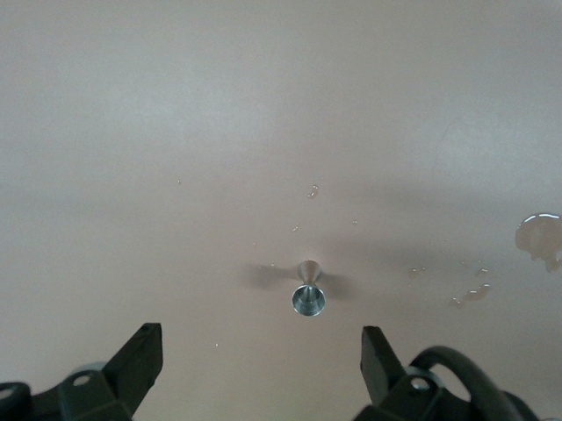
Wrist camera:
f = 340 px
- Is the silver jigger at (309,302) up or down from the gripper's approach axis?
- down
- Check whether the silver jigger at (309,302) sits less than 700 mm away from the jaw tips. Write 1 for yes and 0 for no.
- 1
